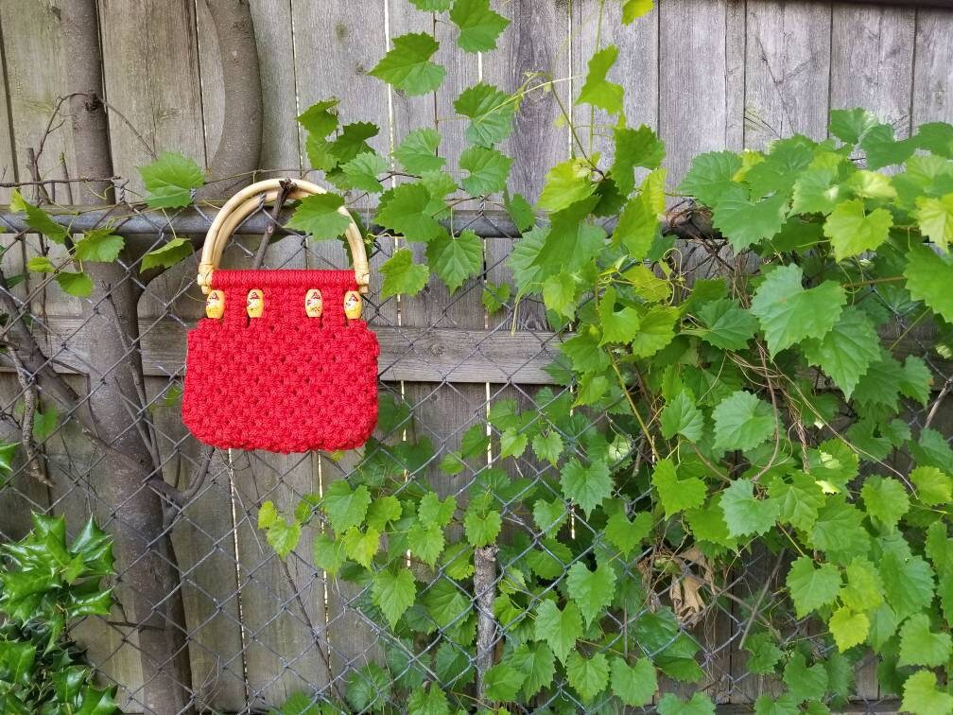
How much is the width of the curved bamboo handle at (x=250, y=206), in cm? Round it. 19 cm.
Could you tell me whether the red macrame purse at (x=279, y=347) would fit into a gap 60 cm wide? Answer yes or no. Yes.
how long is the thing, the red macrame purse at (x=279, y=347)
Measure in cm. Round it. 35 cm.
